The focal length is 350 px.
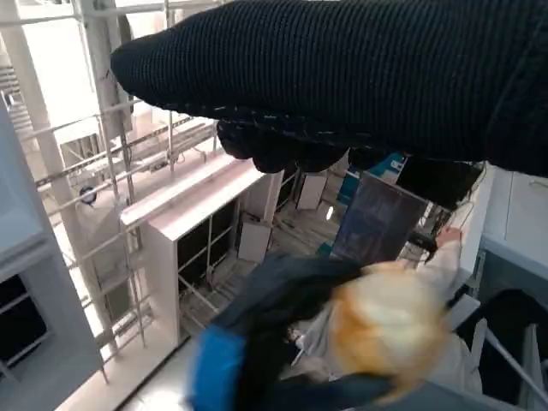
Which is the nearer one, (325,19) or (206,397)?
(325,19)

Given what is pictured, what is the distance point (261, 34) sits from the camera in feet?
0.240

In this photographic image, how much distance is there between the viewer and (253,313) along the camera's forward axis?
0.171 meters

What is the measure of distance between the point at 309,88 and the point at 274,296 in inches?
4.97

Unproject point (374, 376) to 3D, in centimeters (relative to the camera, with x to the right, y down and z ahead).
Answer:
(4.6, 7.9, 15.7)

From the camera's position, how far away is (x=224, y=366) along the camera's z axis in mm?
155

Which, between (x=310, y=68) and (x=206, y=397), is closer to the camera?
(x=310, y=68)

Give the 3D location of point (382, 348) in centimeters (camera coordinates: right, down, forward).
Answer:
(4.9, 6.5, 15.4)

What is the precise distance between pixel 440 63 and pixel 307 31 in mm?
27

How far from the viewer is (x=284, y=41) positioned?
71 mm

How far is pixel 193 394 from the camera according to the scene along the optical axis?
0.509 feet

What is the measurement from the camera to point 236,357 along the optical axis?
157 millimetres

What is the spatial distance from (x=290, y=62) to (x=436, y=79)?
0.029 meters

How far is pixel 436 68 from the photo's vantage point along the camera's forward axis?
63mm

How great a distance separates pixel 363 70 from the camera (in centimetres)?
6.8
